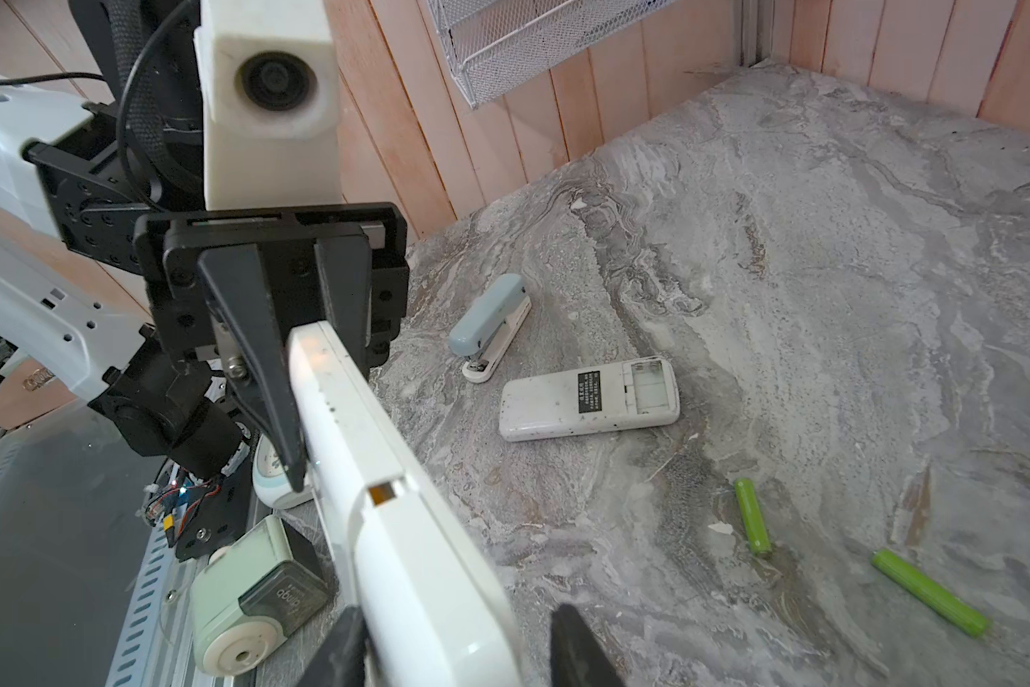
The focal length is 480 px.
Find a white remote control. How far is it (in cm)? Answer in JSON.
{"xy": [615, 396], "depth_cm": 35.5}
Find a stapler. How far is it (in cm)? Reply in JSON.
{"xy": [483, 331], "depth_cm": 42.2}
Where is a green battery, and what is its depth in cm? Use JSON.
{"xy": [895, 568], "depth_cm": 23.7}
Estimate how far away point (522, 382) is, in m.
0.401
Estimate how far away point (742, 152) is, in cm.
51.0
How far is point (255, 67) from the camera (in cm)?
12.7
